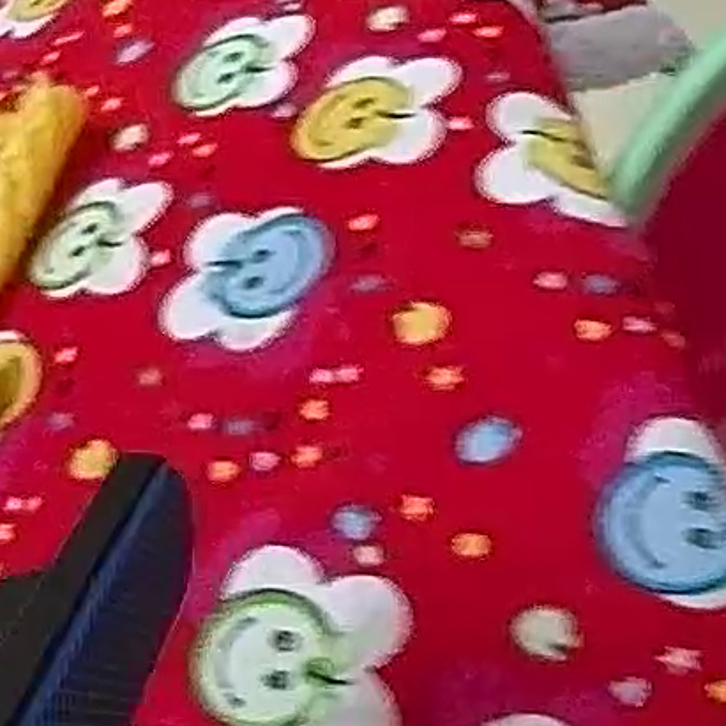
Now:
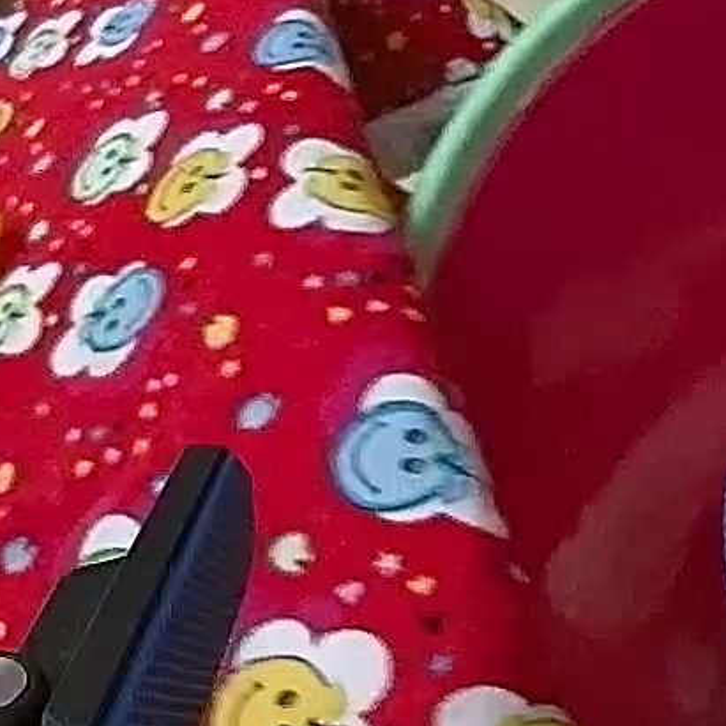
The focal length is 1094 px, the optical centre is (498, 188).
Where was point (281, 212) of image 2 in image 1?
[496, 180]
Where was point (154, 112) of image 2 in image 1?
[291, 16]
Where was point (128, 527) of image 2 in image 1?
[297, 563]
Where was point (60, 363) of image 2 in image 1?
[176, 319]
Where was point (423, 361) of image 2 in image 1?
[693, 402]
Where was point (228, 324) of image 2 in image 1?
[433, 315]
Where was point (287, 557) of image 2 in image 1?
[538, 637]
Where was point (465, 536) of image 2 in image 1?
out of view
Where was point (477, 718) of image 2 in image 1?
out of view
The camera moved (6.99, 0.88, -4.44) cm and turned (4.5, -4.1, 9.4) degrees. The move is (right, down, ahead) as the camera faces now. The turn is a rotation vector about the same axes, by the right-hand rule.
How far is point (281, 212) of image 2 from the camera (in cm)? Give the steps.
Match in image 1: (496, 180)
Lens distortion: small
With the camera's turn undone = (496, 180) rotated by (-4.5, 4.1, -9.4) degrees = (580, 260)
Disparity in x = 580 - 281 = 299 px
Pixels from centre = 580 - 498 = 82 px
Depth = (focal length * move right - pixels from centre * move ahead) / disparity = (1094 * 6.99 - 82 * (-4.44)) / 299 = (7647.06 - (-364.08)) / 299 = 8011.14 / 299 = 26.8 cm
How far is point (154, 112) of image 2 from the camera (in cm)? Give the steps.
Match in image 1: (291, 16)
Lens distortion: too large to triangulate
Estimated depth ≈ 33.5 cm
